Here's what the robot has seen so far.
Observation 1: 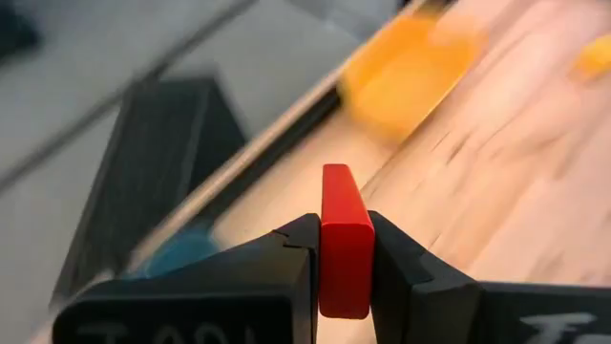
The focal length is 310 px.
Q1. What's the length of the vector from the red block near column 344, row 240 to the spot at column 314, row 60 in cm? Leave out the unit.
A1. 164.6

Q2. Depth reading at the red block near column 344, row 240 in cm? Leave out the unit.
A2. 8.1

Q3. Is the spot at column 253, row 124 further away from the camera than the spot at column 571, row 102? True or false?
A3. true

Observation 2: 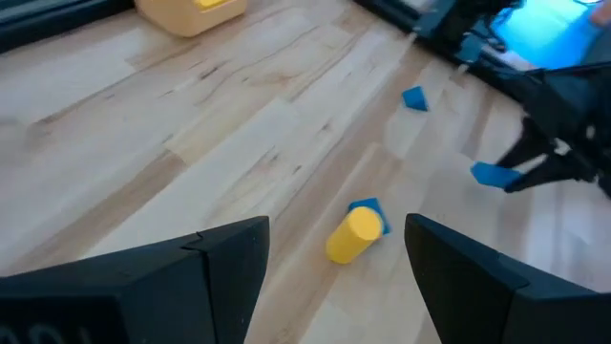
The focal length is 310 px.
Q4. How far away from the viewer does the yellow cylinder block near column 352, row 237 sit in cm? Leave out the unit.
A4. 25.2

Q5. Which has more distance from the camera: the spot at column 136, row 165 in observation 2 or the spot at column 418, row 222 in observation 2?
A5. spot at column 136, row 165 in observation 2

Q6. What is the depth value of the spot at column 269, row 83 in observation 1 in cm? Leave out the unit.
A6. 157.3

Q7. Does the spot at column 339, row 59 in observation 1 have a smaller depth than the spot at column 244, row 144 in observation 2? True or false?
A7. false

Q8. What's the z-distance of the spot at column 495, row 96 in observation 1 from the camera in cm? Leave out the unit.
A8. 38.4

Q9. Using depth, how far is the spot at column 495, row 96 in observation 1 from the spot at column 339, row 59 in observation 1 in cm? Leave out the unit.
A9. 130.8

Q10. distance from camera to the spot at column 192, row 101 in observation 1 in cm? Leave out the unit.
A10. 79.5

